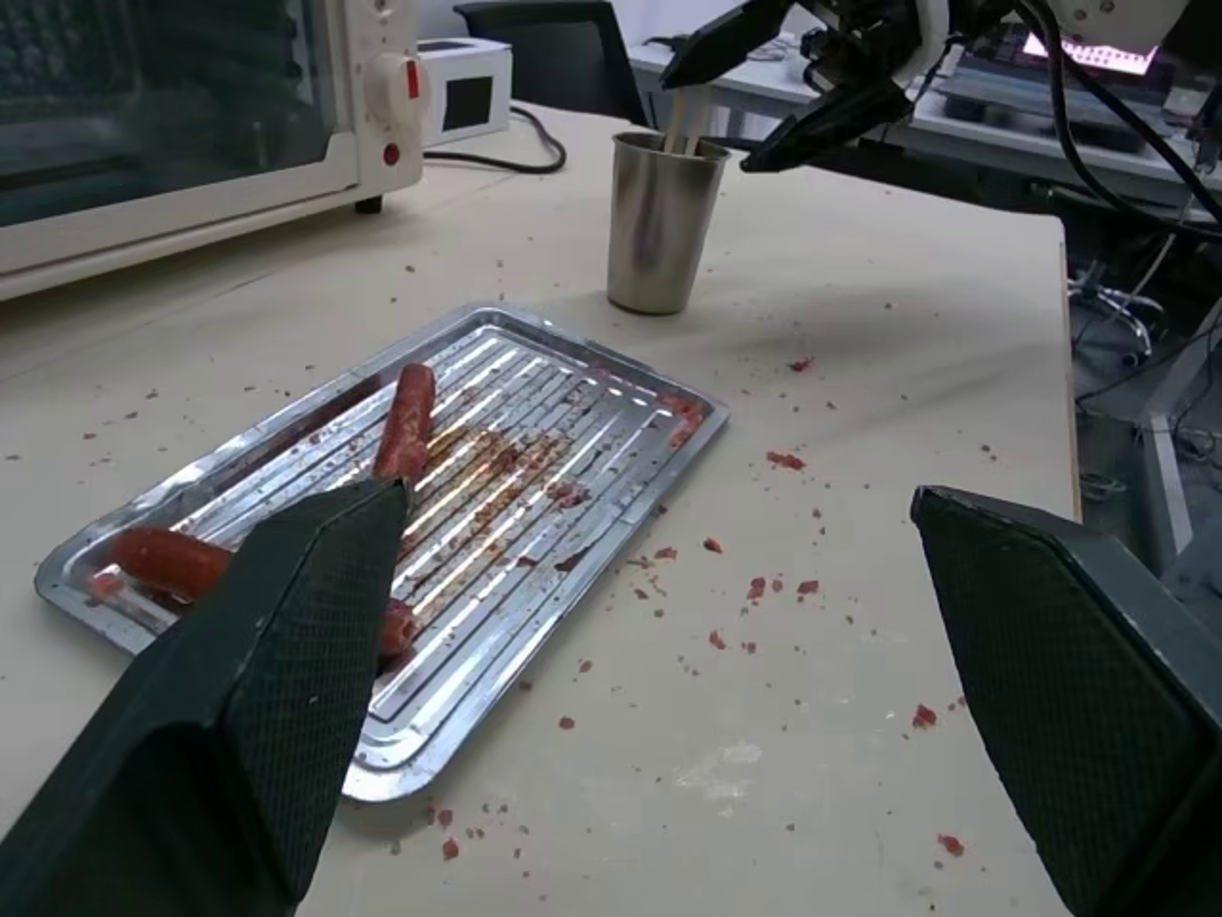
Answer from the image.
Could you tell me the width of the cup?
about 5.0 cm
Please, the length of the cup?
about 8.7 cm
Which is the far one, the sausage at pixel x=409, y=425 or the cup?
the cup
